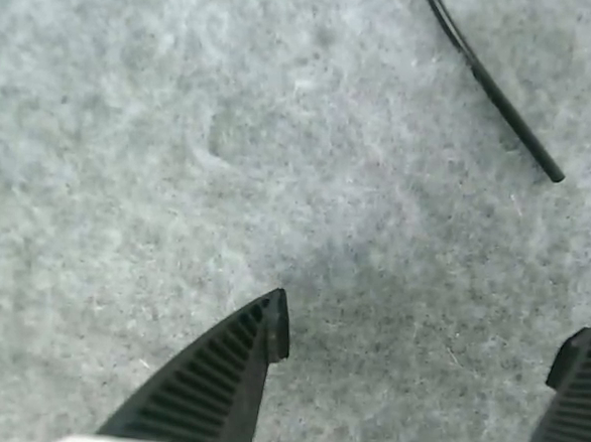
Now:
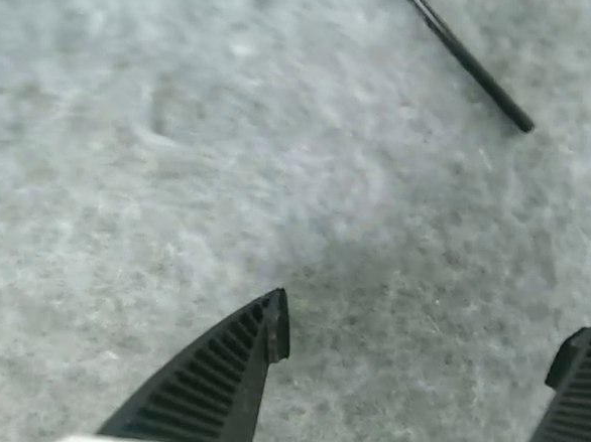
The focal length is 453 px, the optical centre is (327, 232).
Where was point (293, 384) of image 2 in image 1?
[315, 404]
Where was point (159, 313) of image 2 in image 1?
[195, 326]
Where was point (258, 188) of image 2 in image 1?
[301, 214]
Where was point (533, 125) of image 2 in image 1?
[562, 175]
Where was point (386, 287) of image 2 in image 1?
[412, 318]
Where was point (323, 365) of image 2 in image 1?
[345, 389]
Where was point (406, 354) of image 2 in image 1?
[425, 384]
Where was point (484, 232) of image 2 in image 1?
[509, 273]
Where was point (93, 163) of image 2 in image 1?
[147, 177]
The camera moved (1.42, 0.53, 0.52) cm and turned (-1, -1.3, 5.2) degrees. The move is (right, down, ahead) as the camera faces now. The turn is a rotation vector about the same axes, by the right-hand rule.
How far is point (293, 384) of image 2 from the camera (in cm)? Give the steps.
Match in image 1: (315, 404)
Lens distortion: small
With the camera's turn undone = (315, 404) rotated by (1, 1.3, -5.2) degrees = (340, 395)
Disparity in x = 340 − 293 = 47 px
Pixels from centre = 340 − 327 = 13 px
Depth = (focal length × move right − pixels from centre × move ahead) / disparity = (453 × 1.42 − 13 × 0.52) / 47 = (643.26 − 6.76) / 47 = 636.5 / 47 = 13.5 cm
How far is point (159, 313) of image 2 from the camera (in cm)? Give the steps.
Match in image 1: (195, 326)
Lens distortion: small
With the camera's turn undone = (195, 326) rotated by (1, 1.3, -5.2) degrees = (215, 328)
Disparity in x = 215 − 159 = 56 px
Pixels from centre = 215 − 327 = -112 px
Depth = (focal length × move right − pixels from centre × move ahead) / disparity = (453 × 1.42 − (-112) × 0.52) / 56 = (643.26 − (-58.24)) / 56 = 701.5 / 56 = 12.5 cm
